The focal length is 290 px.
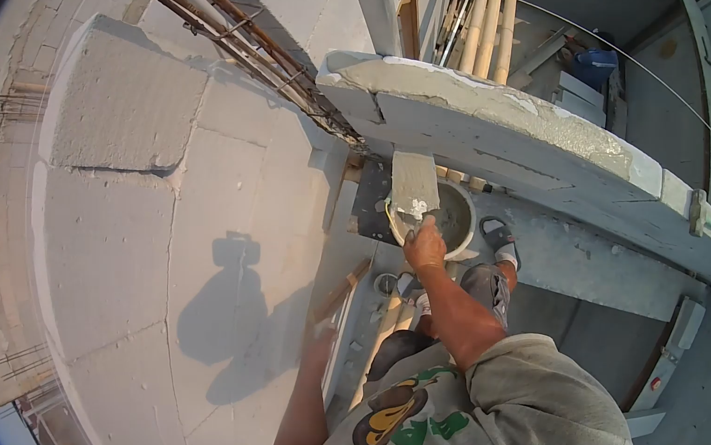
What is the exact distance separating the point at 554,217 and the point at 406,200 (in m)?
0.854

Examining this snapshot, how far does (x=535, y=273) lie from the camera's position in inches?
39.81

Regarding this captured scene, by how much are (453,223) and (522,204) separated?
34.1 cm

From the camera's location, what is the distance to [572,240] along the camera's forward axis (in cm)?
97.8

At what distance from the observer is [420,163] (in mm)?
564

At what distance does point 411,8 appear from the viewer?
1322 millimetres

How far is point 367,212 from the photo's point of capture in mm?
1185

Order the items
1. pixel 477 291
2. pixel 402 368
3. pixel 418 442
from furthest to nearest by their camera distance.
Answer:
pixel 477 291 > pixel 402 368 > pixel 418 442

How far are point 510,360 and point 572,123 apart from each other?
38.9 cm

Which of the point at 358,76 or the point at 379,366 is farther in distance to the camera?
the point at 379,366

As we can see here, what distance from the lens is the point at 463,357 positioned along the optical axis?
346mm

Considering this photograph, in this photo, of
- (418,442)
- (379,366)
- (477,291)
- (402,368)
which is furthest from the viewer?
(379,366)

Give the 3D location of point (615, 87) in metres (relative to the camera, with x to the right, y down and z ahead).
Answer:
(3.514, -1.935, 2.382)

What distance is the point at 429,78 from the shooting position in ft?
1.355

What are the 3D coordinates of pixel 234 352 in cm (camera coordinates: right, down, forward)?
(-29.2, 30.2, 58.5)

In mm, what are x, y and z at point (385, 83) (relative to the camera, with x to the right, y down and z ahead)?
(44, -224, 424)

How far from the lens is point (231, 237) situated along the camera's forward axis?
1.608 ft

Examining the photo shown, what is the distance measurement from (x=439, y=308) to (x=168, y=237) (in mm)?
427

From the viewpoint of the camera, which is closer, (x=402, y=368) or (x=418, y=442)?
(x=418, y=442)

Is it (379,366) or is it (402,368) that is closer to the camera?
(402,368)

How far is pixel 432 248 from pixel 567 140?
0.327m

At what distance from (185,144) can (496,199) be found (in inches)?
42.90

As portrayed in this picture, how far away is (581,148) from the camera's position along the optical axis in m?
0.357
